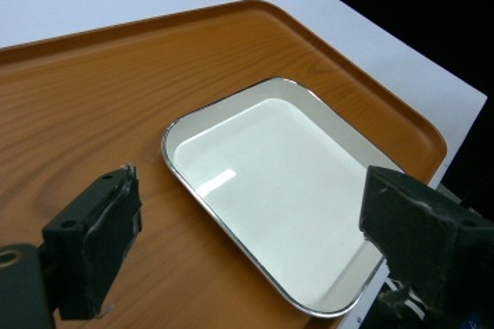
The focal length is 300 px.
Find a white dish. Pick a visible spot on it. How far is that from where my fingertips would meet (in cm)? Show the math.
Where the fingertips would meet: at (253, 182), depth ≈ 11.4 cm
White dish: at (269, 158), depth ≈ 23.2 cm
Forward = object depth − fingertip depth = 23.2 − 11.4 = 11.8 cm
Right of the fingertips ≈ 2.3 cm
Down from the fingertips ≈ -1.0 cm
Straight-line distance = √(forward² + right² + down²) = √(11.8² + 2.3² + (-1.0)²) = 12.1 cm
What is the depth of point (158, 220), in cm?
17.9
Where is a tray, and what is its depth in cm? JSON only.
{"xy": [57, 108], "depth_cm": 20.4}
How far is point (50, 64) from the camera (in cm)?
22.5
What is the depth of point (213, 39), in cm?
30.3
